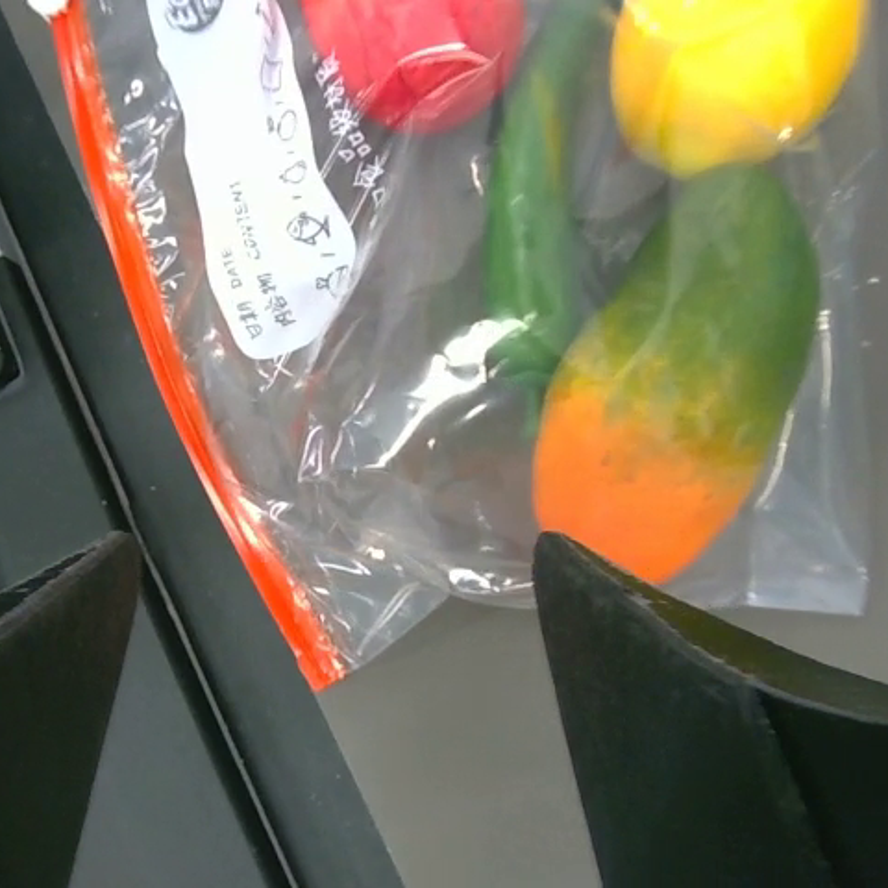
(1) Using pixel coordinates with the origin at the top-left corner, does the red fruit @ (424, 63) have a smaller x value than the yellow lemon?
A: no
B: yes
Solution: B
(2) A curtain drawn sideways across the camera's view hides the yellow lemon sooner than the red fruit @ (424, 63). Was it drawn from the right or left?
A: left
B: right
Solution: B
